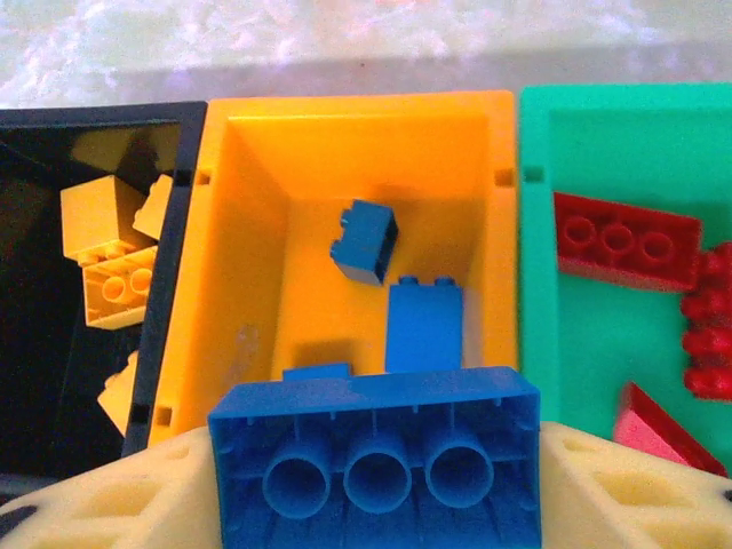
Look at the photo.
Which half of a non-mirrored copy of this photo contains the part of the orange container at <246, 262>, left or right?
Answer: left
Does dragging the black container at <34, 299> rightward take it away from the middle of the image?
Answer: no
